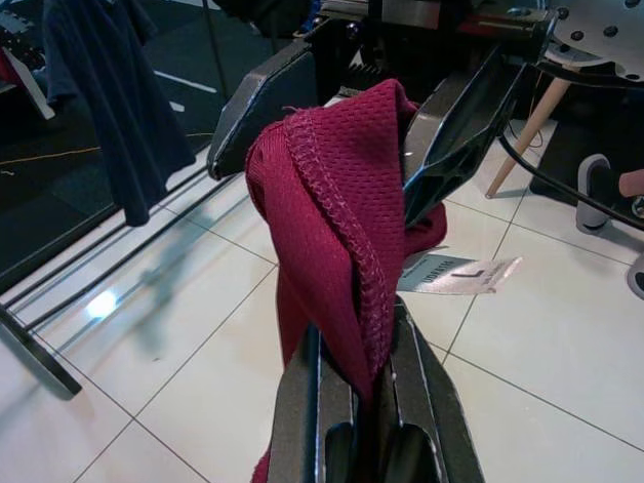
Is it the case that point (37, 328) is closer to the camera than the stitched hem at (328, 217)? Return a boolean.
false
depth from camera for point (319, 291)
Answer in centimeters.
about 7.1 cm
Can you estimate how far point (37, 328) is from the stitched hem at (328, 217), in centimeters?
about 130.7 cm
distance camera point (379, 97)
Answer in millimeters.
about 85 mm
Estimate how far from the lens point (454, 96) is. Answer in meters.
about 0.111 m
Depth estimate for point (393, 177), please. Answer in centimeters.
about 8.3 cm
